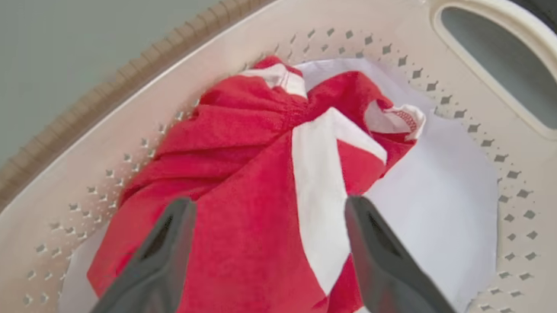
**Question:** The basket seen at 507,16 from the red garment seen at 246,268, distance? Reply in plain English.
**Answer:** Estimated: 17.8 cm.

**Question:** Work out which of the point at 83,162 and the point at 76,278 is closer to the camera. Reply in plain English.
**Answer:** Pretty sure it's the point at 83,162.

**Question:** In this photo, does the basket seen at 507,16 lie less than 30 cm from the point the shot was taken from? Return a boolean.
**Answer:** True

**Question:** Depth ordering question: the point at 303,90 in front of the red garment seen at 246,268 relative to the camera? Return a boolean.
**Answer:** False

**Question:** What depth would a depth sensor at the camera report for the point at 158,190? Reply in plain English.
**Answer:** 20.2 cm or so.

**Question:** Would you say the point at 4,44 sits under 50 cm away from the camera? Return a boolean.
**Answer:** True

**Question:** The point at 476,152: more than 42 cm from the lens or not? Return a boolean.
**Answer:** False

